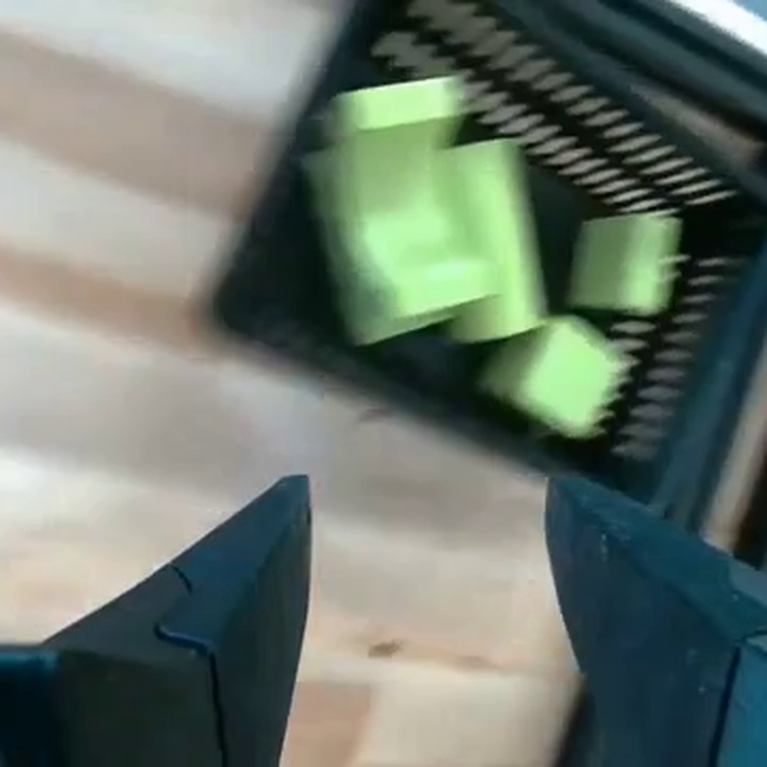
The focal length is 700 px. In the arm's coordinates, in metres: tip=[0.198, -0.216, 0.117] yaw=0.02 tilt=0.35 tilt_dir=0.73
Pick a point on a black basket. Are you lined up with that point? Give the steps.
Black basket: pixel (621, 160)
Where the gripper would land: (299, 389)
Error right in the image ~ 0.100 m
Error up in the image ~ 0.074 m
Image right, in the arm's axes = (cos(yaw), sin(yaw)) = (cos(0.02), sin(0.02)) = (1.000, 0.020)
Image up, in the arm's axes = (-sin(yaw), cos(yaw)) = (-0.020, 1.000)
Move = error right * image right + error up * image up = 0.100 * (1.000, 0.020) + 0.074 * (-0.020, 1.000) = (0.099, 0.076) m
Goal = tip + move = (0.198, -0.216) + (0.099, 0.076) = (0.297, -0.140) m
Length of the move = sqrt(0.099**2 + 0.076**2) = 0.125 m
Lined up (within 0.02 m)? 0.125 >= 0.02, so no
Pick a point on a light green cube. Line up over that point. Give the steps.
Light green cube: pixel (555, 373)
Where the gripper would land: (299, 389)
Error right in the image ~ 0.079 m
Error up in the image ~ 0.005 m
Image right, in the arm's axes = (cos(yaw), sin(yaw)) = (cos(0.02), sin(0.02)) = (1.000, 0.020)
Image up, in the arm's axes = (-sin(yaw), cos(yaw)) = (-0.020, 1.000)
Move = error right * image right + error up * image up = 0.079 * (1.000, 0.020) + 0.005 * (-0.020, 1.000) = (0.079, 0.007) m
Goal = tip + move = (0.198, -0.216) + (0.079, 0.007) = (0.277, -0.209) m
Length of the move = sqrt(0.079**2 + 0.007**2) = 0.079 m
Already lined up (within 0.02 m)? 0.079 >= 0.02, so no
